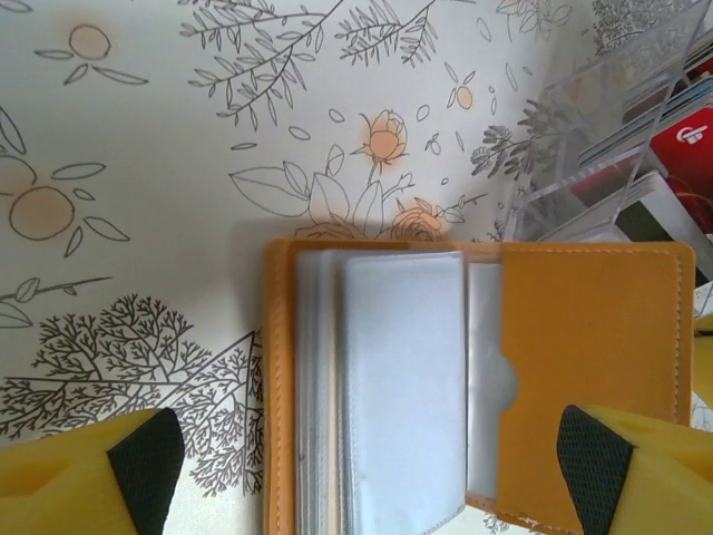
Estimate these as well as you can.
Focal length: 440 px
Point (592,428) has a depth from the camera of 7.9 centimeters.
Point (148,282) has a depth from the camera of 11.1 centimeters.
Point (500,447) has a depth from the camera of 16.1 centimeters.
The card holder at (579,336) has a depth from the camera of 14.9 centimeters.
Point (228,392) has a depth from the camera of 12.4 centimeters.
